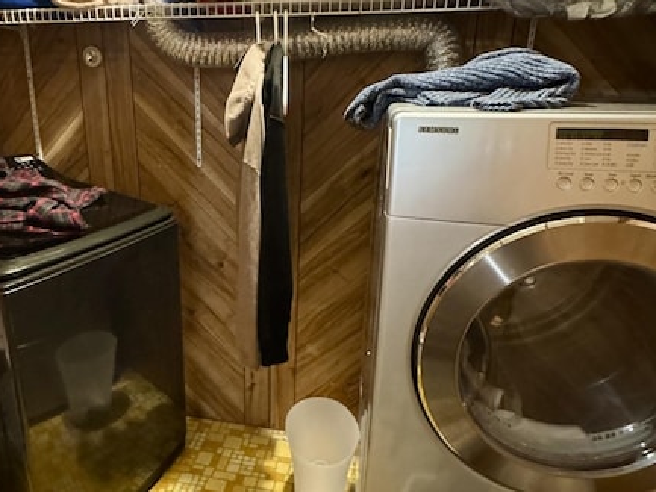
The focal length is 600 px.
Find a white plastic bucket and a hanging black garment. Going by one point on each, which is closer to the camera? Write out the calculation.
White plastic bucket: pixel (320, 460), depth ≈ 166.2 cm
Hanging black garment: pixel (274, 221), depth ≈ 147.9 cm
Compare the depths: 147.9 < 166.2
Closer: hanging black garment
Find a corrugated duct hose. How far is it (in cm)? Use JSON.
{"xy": [237, 41], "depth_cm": 159.0}
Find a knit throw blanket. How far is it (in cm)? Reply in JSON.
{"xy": [471, 85], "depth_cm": 111.4}
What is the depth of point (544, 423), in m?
1.223
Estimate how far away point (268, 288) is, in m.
1.515
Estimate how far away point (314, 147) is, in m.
1.759
